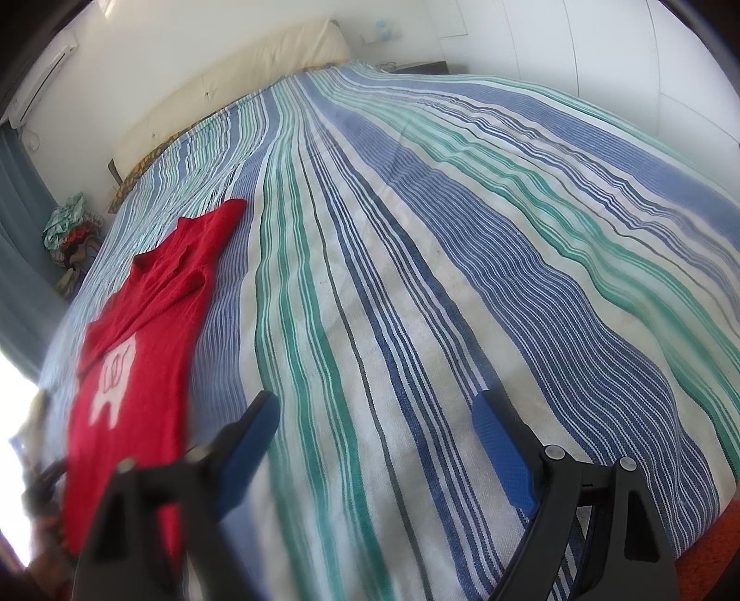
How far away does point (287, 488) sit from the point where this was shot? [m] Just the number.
0.12
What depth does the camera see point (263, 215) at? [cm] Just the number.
30
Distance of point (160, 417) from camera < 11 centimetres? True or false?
False
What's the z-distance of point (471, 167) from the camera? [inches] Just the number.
9
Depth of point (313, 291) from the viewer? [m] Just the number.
0.19
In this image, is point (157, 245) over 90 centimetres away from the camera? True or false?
False
